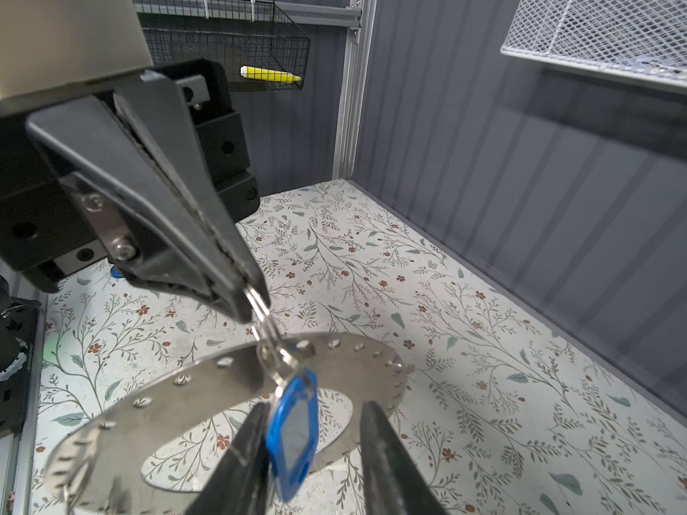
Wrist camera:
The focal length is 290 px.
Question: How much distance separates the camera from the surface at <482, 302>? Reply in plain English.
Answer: It's about 22.1 inches away.

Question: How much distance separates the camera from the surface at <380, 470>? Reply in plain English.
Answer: It's about 2.8 inches away.

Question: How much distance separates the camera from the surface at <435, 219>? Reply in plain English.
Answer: It's about 28.3 inches away.

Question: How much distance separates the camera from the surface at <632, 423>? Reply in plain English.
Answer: It's about 16.9 inches away.

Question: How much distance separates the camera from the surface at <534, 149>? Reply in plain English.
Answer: It's about 20.3 inches away.

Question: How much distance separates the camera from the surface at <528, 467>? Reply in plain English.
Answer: It's about 14.4 inches away.

